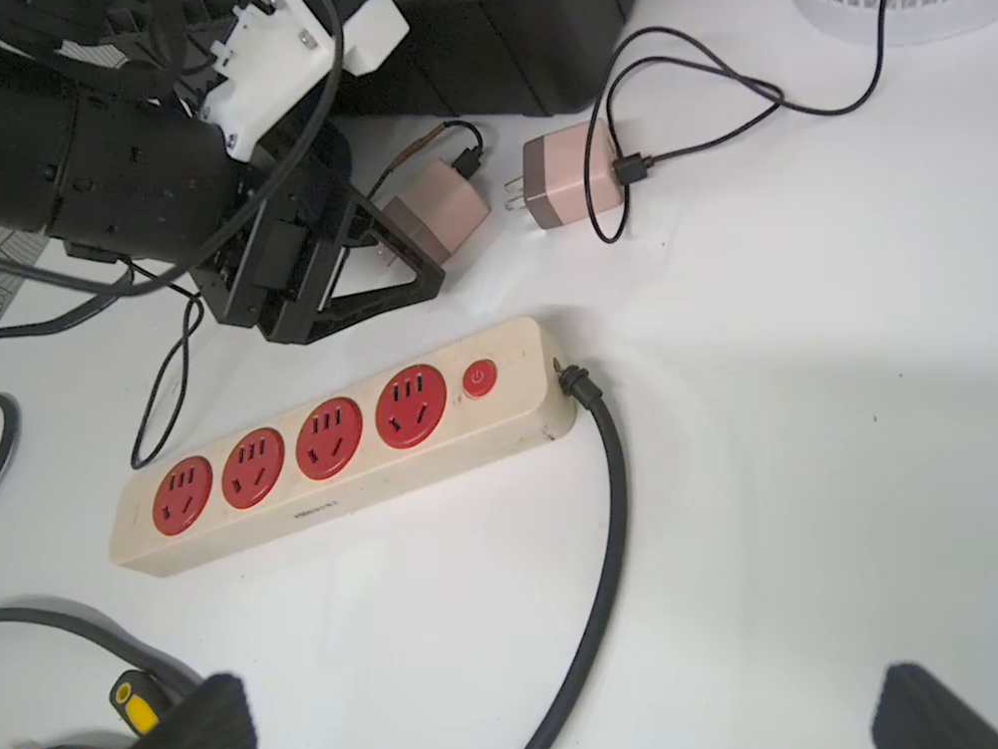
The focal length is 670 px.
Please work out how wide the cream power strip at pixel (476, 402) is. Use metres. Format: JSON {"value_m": 0.050}
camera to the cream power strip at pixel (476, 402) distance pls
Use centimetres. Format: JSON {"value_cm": 29.3}
